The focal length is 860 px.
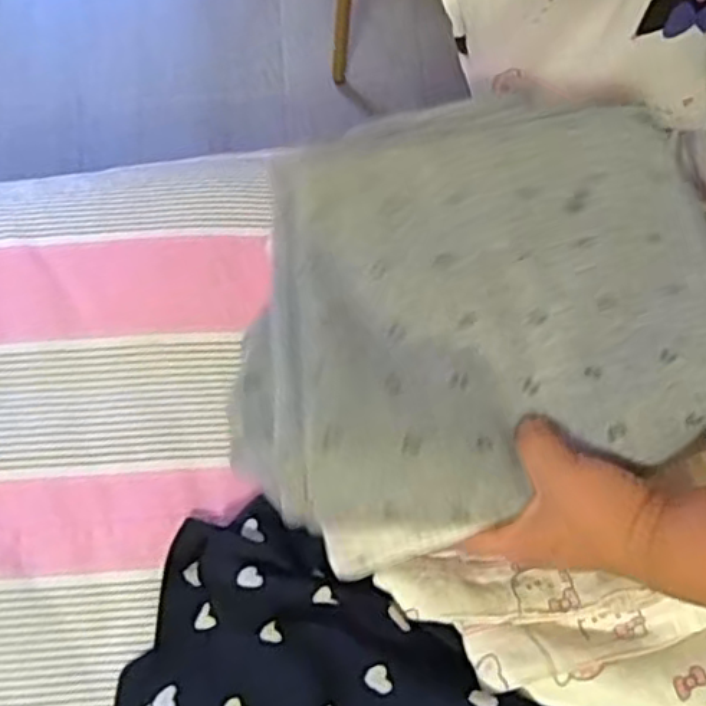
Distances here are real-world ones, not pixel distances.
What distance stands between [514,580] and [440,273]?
0.178 metres

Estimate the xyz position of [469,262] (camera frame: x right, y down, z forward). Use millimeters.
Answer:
(66, -50, 469)

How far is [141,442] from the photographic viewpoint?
21.69 inches

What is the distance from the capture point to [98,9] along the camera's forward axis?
1.267m

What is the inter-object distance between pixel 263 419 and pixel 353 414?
61 mm

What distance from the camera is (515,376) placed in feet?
1.510

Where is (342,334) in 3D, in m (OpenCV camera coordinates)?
(-0.003, -0.010, 0.468)

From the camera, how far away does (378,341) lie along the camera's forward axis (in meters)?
0.464

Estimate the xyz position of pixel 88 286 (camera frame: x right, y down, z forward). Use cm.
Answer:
(-16.5, -4.3, 58.1)

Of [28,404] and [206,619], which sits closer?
[206,619]

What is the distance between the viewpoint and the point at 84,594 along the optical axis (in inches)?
21.03

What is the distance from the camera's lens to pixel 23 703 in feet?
1.709

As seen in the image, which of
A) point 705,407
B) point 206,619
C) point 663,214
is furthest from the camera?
point 206,619

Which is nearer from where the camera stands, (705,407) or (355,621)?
(705,407)

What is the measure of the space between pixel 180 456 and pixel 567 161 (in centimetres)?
29.2

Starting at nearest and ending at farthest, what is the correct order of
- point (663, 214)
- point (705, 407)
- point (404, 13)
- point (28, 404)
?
1. point (705, 407)
2. point (663, 214)
3. point (28, 404)
4. point (404, 13)

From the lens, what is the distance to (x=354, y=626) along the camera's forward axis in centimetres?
46.8

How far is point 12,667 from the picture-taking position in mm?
527

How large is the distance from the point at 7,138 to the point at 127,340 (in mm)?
773

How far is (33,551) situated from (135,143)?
2.536ft

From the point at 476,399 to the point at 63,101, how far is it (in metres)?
0.958

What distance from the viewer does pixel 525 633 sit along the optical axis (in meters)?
0.457

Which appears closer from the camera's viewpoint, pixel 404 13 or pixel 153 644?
pixel 153 644
